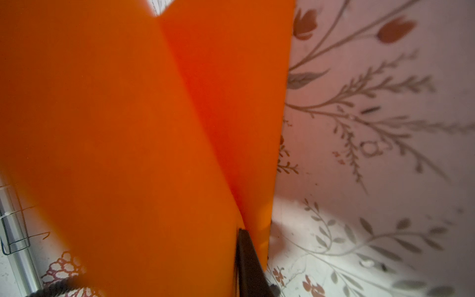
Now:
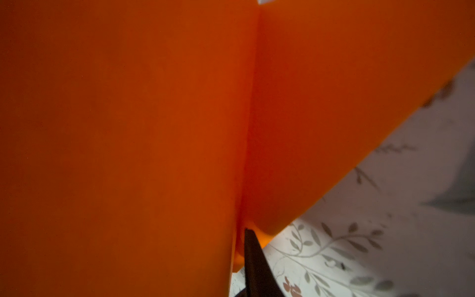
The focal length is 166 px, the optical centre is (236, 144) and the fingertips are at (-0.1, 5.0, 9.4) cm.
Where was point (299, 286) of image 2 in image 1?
[323, 287]
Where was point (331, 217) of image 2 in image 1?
[374, 211]
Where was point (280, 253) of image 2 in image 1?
[302, 250]
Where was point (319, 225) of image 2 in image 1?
[356, 220]
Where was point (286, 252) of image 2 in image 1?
[309, 249]
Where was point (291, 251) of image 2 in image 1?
[316, 248]
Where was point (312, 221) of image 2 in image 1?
[347, 216]
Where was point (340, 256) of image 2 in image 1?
[382, 255]
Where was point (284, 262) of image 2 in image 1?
[306, 259]
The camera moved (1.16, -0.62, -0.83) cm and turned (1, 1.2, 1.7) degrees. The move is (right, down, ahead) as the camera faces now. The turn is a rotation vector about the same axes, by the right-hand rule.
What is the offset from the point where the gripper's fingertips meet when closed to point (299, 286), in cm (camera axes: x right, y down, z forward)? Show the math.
Match in image 1: (323, 287)
Lens distortion: small
With the camera's turn undone = (323, 287) rotated by (-1, -1.2, -1.7) degrees = (324, 288)
Shift in x = 324 - 299 = 25 px
Pixels from centre = 324 - 236 = 88 px
Depth = (focal length * move right - pixels from centre * move ahead) / shift = (166 * 1.16 - 88 * (-0.83)) / 25 = (192.56 - (-73.04)) / 25 = 265.6 / 25 = 10.6 cm
Right of the camera: about 4.0 cm
Down from the camera: about 8.5 cm
From the fingertips = (right, down, depth) - fingertips = (4.0, 8.5, 10.6) - (-0.1, 5.0, 9.4) = (4.1, 3.5, 1.2) cm
Between the fingers? no
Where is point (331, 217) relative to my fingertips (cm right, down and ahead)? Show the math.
Match in image 1: (374, 211)
Lens distortion: small
With the camera's turn undone = (374, 211) rotated by (-1, -1.2, -1.7) degrees = (371, 209)
Shift in x = 371 - 331 = 40 px
Pixels from centre = 371 - 236 = 135 px
Depth = (focal length * move right - pixels from centre * move ahead) / shift = (166 * 1.16 - 135 * (-0.83)) / 40 = (192.56 - (-112.05)) / 40 = 304.61 / 40 = 7.6 cm
Right of the camera: about 4.3 cm
Down from the camera: about 3.1 cm
From the fingertips = (right, down, depth) - fingertips = (4.3, 3.1, 7.6) - (-0.1, 5.0, 9.4) = (4.4, -1.9, -1.8) cm
Between the fingers? no
